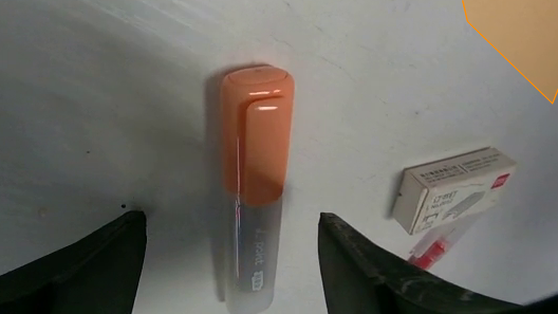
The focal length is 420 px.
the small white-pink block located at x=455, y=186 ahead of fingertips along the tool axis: 3.2 centimeters
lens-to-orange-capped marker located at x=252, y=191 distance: 14.2 centimeters
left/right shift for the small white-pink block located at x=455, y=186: right: 10.0 centimeters
